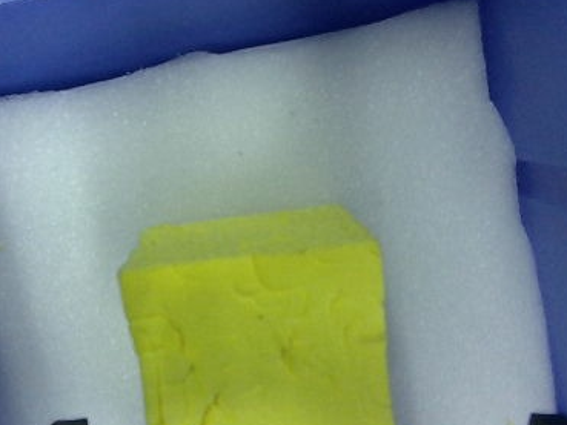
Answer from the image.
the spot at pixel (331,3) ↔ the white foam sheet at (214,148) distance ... 0.054 m
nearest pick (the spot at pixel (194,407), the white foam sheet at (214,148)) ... the spot at pixel (194,407)
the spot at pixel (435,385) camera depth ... 0.221 m
